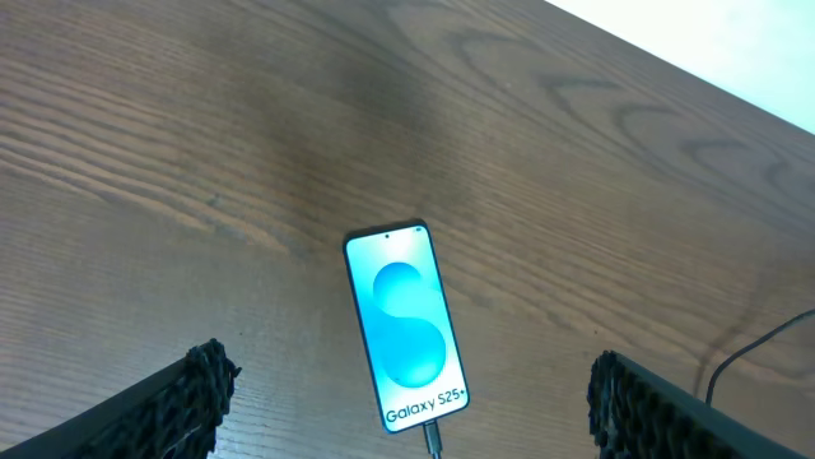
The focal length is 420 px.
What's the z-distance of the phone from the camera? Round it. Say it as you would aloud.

thirty-four centimetres

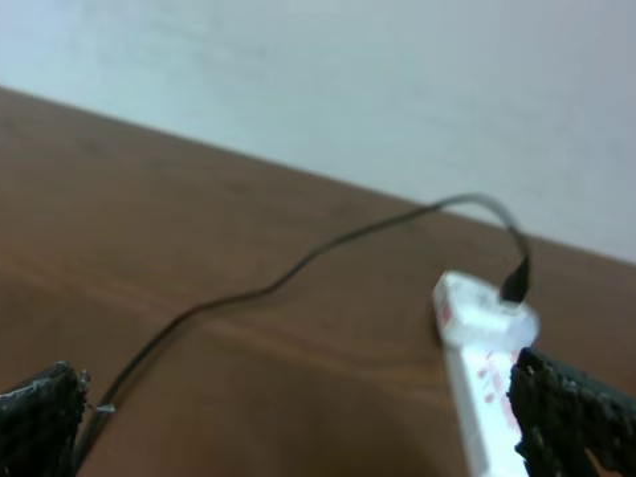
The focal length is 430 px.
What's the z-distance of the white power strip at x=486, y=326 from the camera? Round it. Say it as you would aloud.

thirty-two centimetres

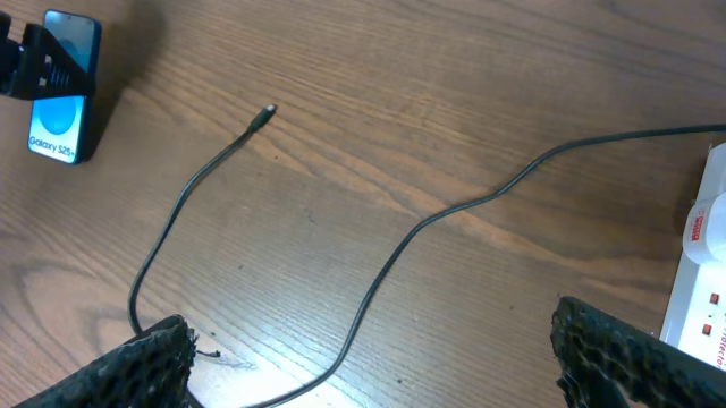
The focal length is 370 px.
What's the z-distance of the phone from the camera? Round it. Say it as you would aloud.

thirty-eight centimetres

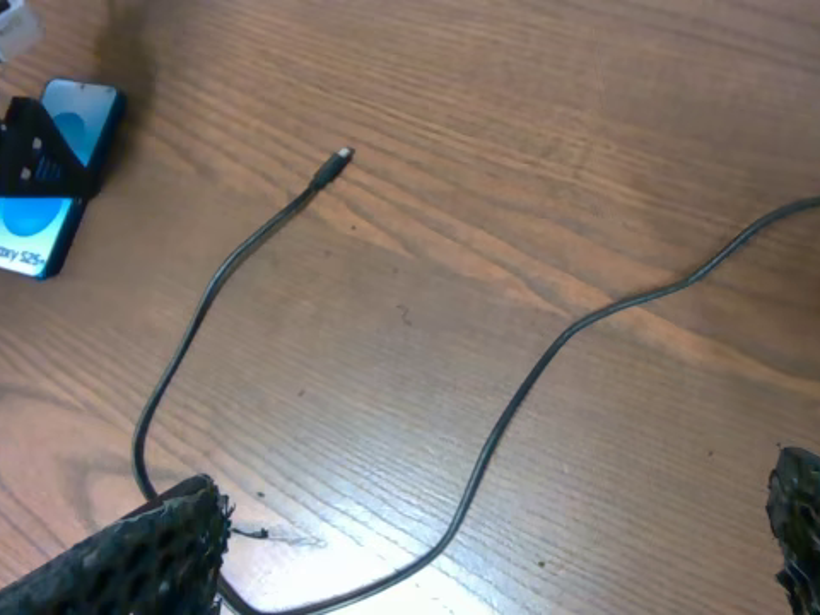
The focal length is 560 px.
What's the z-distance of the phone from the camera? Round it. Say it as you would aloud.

thirty-nine centimetres

